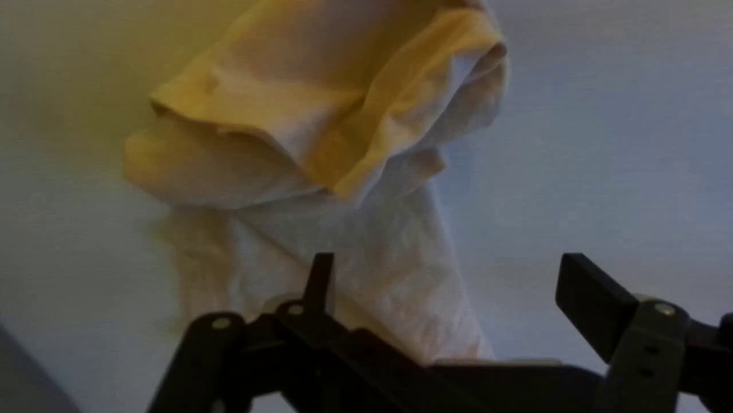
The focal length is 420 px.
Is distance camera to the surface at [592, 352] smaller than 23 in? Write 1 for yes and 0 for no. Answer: 1
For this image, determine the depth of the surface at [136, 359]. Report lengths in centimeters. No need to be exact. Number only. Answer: 37
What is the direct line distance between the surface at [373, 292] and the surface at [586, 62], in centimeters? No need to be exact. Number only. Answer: 19
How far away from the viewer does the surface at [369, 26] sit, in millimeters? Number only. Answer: 210
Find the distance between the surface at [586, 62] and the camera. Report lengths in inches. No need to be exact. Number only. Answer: 9
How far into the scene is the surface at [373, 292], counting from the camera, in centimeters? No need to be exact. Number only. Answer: 30
